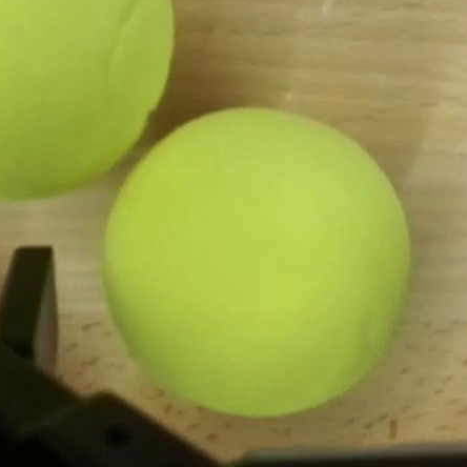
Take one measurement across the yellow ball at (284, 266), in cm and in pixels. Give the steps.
Actual size ≈ 5.5 cm
Opposite edges: (104, 238), (407, 286)
Size in the image = √((407 − 104)² + (286 − 238)²) = 307 px
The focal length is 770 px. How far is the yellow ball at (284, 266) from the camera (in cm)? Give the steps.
Distance = focal length × actual size ÷ size in the image = 770 × 5.5 ÷ 307 = 13.8 cm
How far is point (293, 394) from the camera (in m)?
0.137
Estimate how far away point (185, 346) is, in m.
0.137
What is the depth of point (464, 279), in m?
0.173
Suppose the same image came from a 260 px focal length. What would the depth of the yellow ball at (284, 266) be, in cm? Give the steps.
Distance = focal length × actual size ÷ size in the image = 260 × 5.5 ÷ 307 = 4.7 cm
